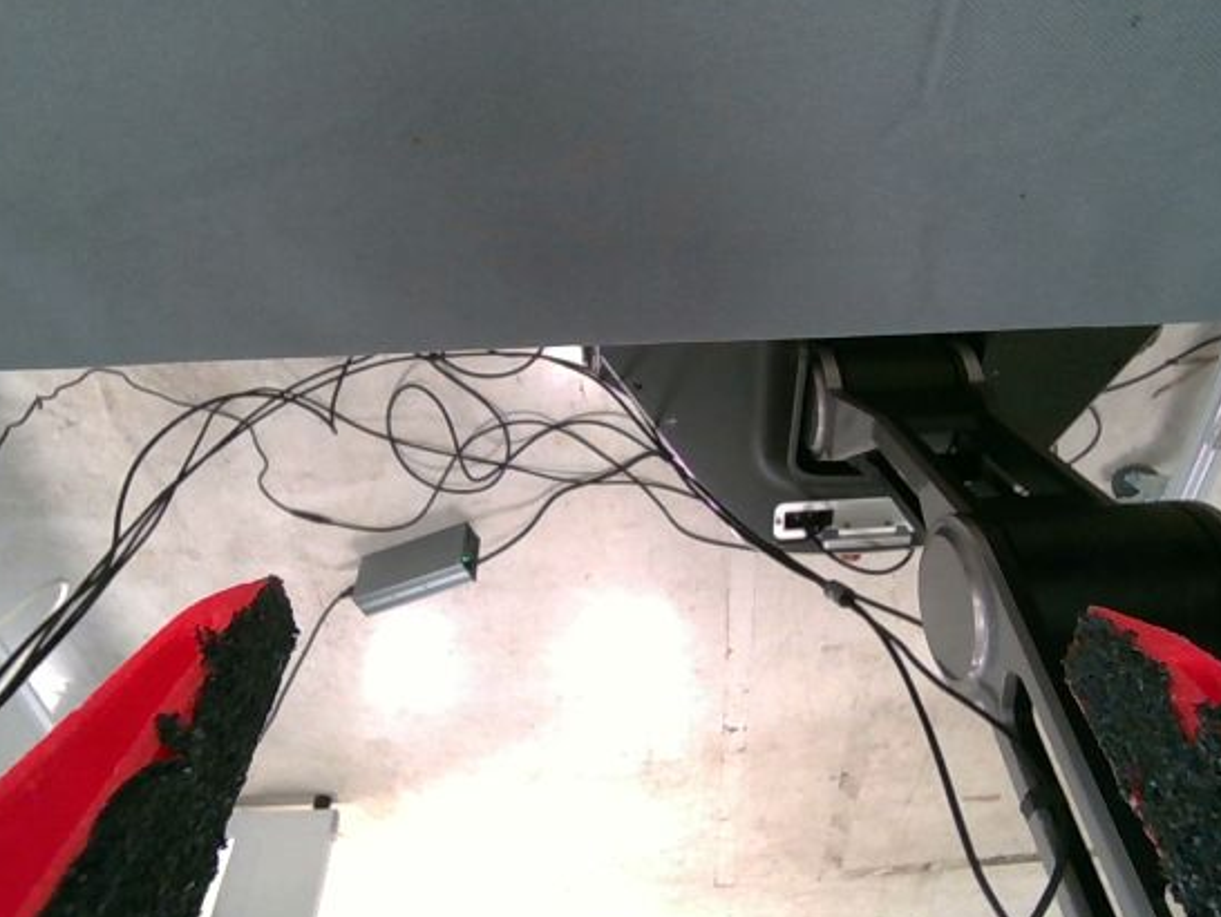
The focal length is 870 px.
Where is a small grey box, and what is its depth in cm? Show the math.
Location: (432, 564)
Endpoints: (354, 589), (477, 548)
Span in pixels = √((477 - 354)² + (589 - 548)²) = 130 px
Real span ≈ 22.0 cm
Depth = focal length · real span / span in pixels = 870 · 22.0 / 130 = 147.2 cm
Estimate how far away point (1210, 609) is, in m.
0.510
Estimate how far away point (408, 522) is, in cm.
146.2
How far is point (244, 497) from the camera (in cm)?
142.5
